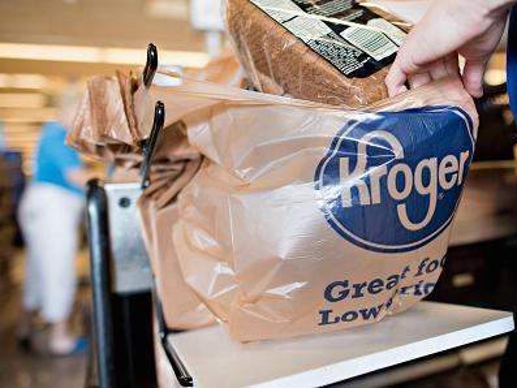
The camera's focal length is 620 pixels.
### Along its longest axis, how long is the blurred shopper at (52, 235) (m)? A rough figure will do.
1.4 metres

